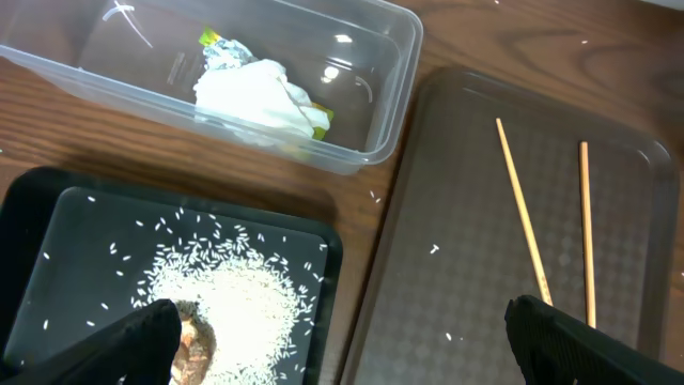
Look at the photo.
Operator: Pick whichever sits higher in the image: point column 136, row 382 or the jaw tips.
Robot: the jaw tips
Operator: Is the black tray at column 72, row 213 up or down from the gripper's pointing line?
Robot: down
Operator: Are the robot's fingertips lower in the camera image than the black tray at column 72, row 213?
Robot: yes
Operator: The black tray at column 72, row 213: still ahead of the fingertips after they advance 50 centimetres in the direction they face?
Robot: no
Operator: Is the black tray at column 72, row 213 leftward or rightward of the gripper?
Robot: left
